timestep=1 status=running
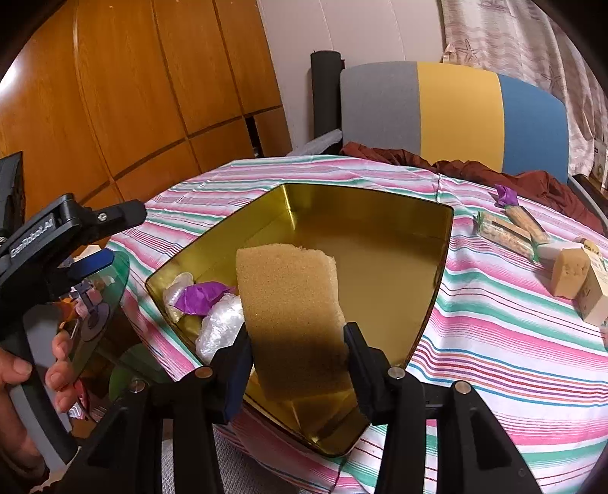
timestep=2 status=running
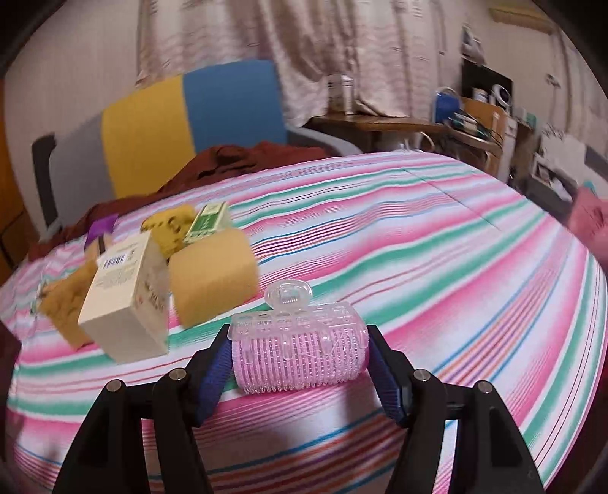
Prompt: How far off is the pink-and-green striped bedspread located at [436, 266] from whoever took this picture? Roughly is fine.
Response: 178 mm

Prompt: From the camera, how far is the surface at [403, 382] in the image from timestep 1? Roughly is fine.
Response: 69 mm

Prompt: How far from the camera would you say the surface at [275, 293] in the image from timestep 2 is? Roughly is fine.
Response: 137 mm

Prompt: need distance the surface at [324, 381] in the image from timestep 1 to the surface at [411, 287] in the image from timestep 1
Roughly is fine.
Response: 163 mm

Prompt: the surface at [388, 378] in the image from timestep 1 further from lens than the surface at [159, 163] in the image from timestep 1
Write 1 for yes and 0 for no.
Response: 0

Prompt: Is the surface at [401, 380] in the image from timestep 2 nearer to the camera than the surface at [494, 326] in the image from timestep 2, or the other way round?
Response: The surface at [401, 380] in the image from timestep 2

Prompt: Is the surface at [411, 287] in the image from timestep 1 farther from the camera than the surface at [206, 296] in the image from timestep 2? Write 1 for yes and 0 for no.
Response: 1

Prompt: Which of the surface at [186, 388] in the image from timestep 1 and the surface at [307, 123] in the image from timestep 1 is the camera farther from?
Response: The surface at [307, 123] in the image from timestep 1

